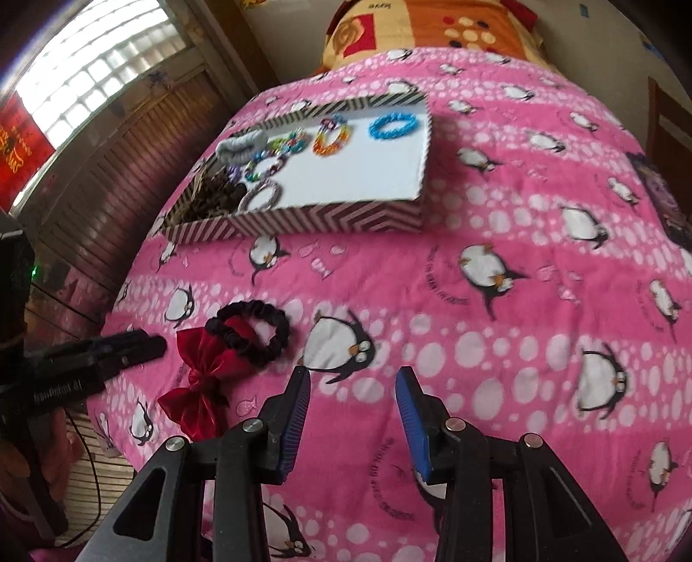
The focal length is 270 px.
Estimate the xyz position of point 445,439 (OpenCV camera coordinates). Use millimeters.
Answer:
(30, 41, 72)

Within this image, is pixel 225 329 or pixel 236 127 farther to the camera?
pixel 236 127

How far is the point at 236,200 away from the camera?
11.27 inches

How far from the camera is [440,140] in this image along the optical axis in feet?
0.81

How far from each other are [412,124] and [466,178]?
0.12 m

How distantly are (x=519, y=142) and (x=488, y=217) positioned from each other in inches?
5.74

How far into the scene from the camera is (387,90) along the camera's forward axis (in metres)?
0.33

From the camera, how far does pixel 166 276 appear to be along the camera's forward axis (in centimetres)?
28.3

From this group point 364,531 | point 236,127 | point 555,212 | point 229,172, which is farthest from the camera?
point 236,127

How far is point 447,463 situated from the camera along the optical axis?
63mm

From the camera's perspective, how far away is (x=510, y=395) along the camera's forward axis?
131 millimetres

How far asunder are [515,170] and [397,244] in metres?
0.15

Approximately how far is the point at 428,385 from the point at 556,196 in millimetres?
211

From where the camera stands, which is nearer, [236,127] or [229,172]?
[229,172]

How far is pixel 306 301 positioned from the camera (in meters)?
0.20

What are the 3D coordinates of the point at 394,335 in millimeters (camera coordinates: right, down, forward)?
(30, 19, 171)

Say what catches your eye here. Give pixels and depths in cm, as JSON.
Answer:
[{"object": "black scrunchie", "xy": [250, 330], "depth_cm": 19.8}, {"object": "pink penguin bedspread", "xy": [475, 303], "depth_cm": 16.3}, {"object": "striped tray", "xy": [302, 216], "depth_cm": 20.8}, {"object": "red satin bow", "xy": [203, 380], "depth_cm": 18.0}]

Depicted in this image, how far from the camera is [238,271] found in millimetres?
242
